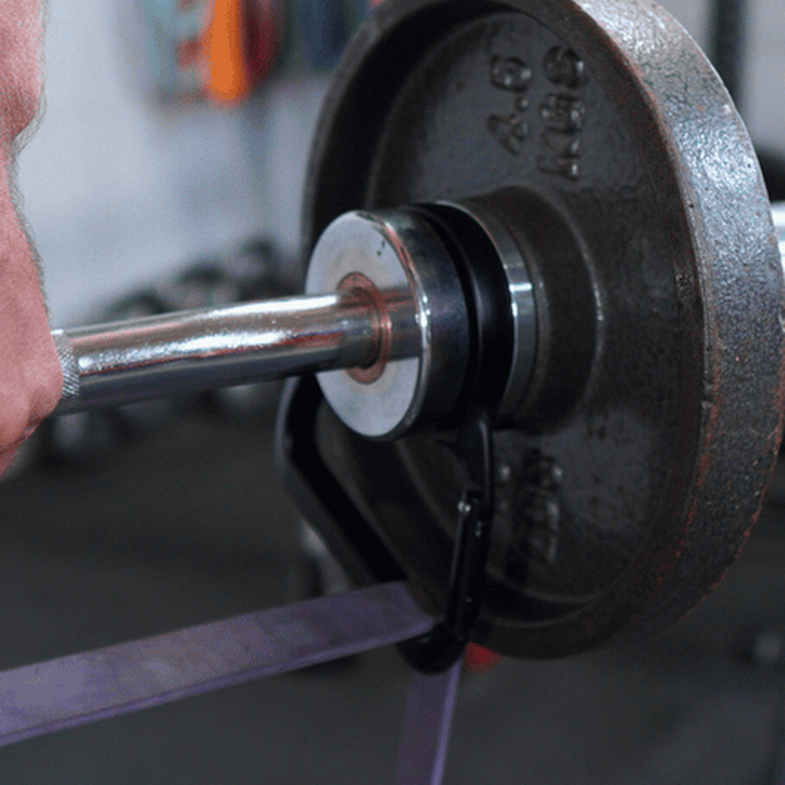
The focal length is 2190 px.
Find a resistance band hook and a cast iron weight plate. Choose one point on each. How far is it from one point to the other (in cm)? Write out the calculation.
Resistance band hook: pixel (464, 555), depth ~ 73.0 cm
Cast iron weight plate: pixel (604, 295), depth ~ 71.4 cm
Difference across the image ~ 9.6 cm
Depth difference = 73.0 - 71.4 = 1.6 cm
Straight-line distance = sqrt(difference across the image**2 + depth difference**2) = sqrt(9.6**2 + 1.6**2) = 9.7 cm
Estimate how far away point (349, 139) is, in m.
0.825
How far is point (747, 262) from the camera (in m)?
0.659
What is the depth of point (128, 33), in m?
2.633
